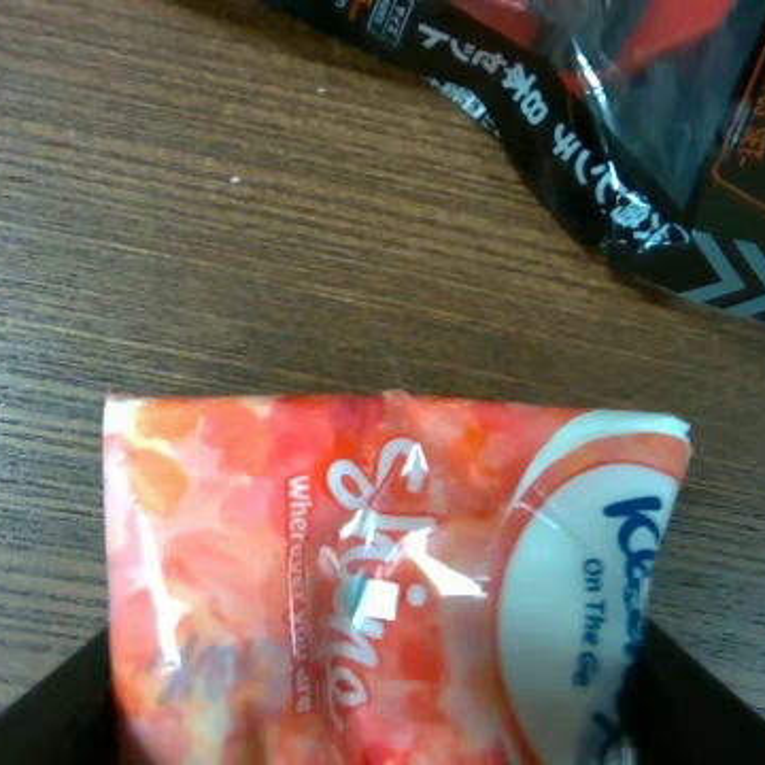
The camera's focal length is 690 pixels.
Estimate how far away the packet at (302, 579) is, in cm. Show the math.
Actual span ≈ 5.5 cm
Endpoints: (109, 579), (649, 579)
Span in pixels = 649 - 109 = 540 px
Distance from the camera = focal length * actual span / span in pixels = 690 * 5.5 / 540 = 7.0 cm
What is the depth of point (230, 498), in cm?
6.8
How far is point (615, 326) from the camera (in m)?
0.119
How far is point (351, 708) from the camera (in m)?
0.067
